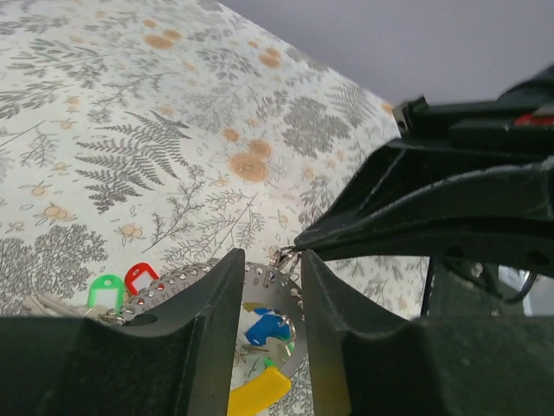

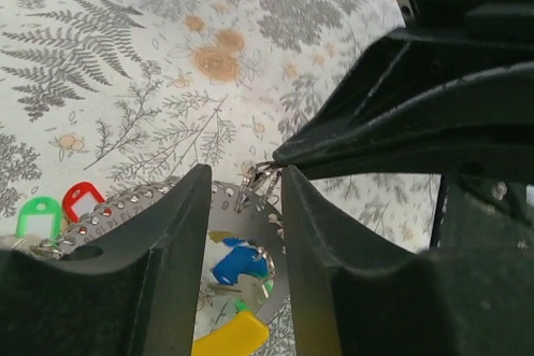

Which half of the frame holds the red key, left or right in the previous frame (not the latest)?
left
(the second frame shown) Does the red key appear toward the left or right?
left
